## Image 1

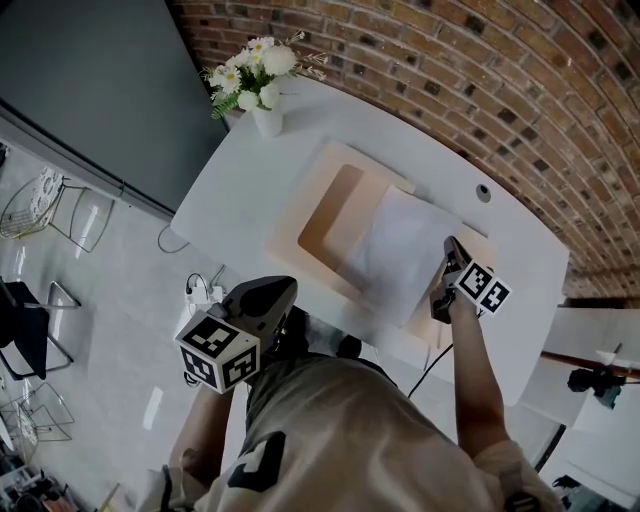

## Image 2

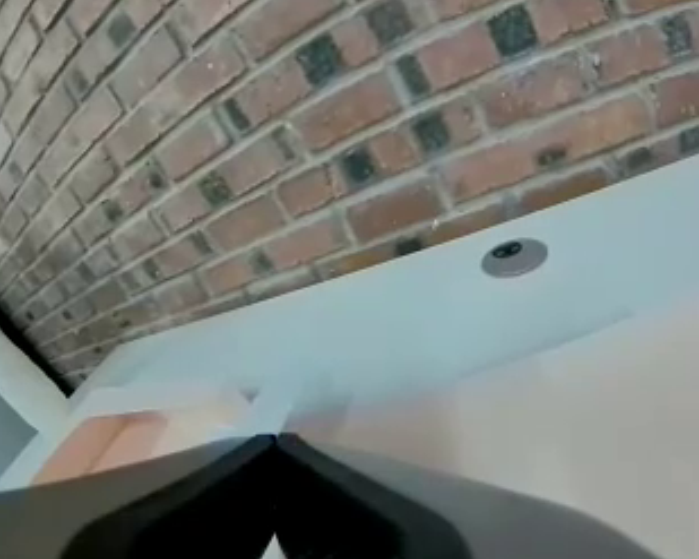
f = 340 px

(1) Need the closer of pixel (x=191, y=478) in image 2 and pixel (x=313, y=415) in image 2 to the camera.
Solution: pixel (x=191, y=478) in image 2
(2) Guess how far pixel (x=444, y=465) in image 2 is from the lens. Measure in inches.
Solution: 7.1in
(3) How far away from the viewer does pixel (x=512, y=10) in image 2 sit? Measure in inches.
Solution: 10.6in
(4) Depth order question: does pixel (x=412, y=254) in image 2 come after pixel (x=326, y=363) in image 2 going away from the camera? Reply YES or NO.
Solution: YES
